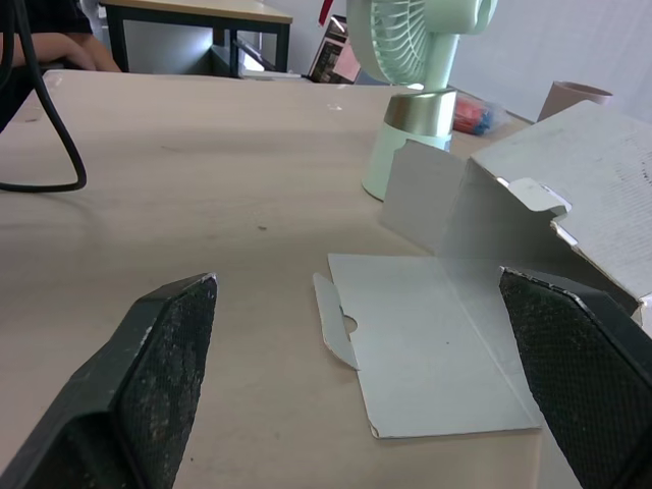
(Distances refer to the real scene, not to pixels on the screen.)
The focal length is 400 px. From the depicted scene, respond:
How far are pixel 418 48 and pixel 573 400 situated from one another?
0.321 meters

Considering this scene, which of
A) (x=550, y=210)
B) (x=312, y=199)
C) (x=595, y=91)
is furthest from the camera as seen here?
(x=595, y=91)

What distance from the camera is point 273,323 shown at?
0.771 ft

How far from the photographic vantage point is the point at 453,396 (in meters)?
0.207

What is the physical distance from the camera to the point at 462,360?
0.229m

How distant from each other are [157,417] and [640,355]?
78 mm

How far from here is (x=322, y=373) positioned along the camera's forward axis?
0.690 feet

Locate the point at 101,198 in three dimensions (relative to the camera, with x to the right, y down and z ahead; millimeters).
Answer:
(-180, -39, 321)

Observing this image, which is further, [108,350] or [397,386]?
[397,386]

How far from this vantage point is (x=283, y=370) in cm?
20.8

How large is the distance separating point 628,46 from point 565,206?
68.2 cm

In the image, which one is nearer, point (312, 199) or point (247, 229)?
point (247, 229)

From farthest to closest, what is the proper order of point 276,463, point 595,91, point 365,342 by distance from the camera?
point 595,91, point 365,342, point 276,463

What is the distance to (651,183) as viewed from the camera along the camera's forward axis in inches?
7.40

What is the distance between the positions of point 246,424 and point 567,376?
0.478 feet

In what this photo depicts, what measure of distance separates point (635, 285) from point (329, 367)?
0.142m

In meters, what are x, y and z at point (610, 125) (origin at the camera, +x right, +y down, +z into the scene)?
(0.167, -0.071, 0.230)

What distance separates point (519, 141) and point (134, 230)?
0.274 metres

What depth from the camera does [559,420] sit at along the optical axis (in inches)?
3.03

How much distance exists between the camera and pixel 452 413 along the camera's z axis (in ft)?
0.652

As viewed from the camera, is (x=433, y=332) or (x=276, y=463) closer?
(x=276, y=463)

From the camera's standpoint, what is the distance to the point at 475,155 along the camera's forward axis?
0.876ft

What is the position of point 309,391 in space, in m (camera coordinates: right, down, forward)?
(-0.008, 0.073, 0.200)
